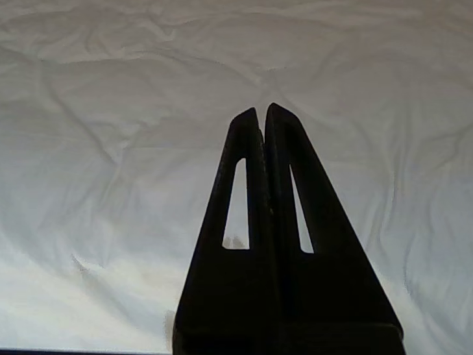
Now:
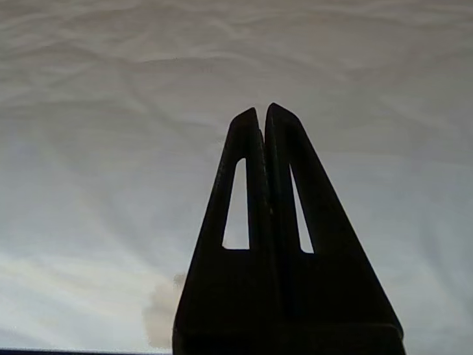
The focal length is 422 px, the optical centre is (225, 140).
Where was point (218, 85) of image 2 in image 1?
[134, 87]
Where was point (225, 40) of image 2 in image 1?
[152, 42]
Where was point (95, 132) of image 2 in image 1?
[4, 131]
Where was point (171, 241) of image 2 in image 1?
[59, 238]
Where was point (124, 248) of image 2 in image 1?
[14, 245]
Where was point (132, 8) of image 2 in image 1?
[69, 10]
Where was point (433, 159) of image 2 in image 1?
[326, 159]
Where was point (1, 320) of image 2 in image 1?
out of view
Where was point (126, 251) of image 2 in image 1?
[15, 248]
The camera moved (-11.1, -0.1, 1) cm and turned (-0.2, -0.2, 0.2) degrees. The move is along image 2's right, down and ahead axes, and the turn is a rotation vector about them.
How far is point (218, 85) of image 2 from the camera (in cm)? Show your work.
Match in image 1: (134, 87)
Lens distortion: small
With the camera's turn undone = (134, 87) rotated by (0.2, 0.2, -0.2) degrees = (135, 86)
Parallax in x = 135 - 218 = -83 px
Pixels from centre = 135 - 225 = -90 px
Depth = (focal length * move right - pixels from centre * move ahead) / parallax = (422 * (-11.1) - (-90) * 1) / (-83) = (-4684.2 - (-90)) / (-83) = -4594.2 / (-83) = 55.4 cm
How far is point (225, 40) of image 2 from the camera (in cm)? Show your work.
Match in image 1: (152, 42)
Lens distortion: small
With the camera's turn undone = (152, 42) rotated by (0.2, 0.2, -0.2) degrees = (153, 41)
Parallax in x = 153 - 225 = -72 px
Pixels from centre = 153 - 225 = -72 px
Depth = (focal length * move right - pixels from centre * move ahead) / parallax = (422 * (-11.1) - (-72) * 1) / (-72) = (-4684.2 - (-72)) / (-72) = -4612.2 / (-72) = 64.1 cm
